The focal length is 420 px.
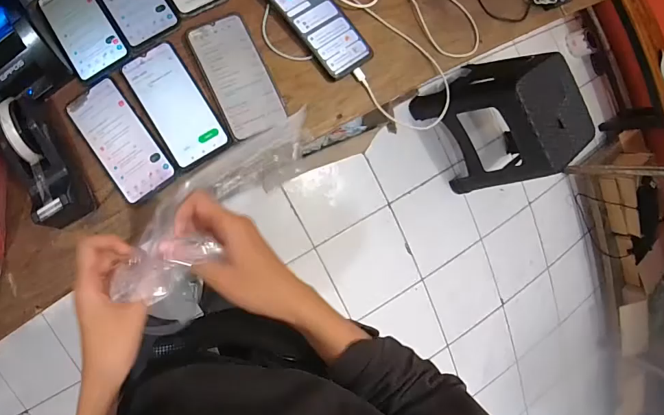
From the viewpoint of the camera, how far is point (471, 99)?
147.7cm

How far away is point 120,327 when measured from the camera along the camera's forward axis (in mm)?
296

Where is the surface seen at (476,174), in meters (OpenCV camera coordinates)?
(0.506, -0.125, 1.416)

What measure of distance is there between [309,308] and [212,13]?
0.40 m

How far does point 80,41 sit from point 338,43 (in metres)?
0.34

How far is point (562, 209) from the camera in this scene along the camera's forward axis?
5.871 ft

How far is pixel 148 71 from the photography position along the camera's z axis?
0.48 meters

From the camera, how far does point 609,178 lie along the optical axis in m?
1.61

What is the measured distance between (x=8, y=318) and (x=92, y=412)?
0.28 m

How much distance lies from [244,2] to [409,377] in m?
0.50

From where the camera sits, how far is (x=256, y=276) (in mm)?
332

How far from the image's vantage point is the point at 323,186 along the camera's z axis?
141.4cm

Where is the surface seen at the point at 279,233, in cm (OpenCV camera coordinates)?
(-16.8, 8.4, 133.9)

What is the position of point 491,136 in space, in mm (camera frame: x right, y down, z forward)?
(657, -299, 1630)

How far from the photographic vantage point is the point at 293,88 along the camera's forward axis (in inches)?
21.45

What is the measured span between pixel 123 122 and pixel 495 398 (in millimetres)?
1955

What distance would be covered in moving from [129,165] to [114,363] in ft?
0.89

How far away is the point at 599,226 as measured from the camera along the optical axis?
175.7cm
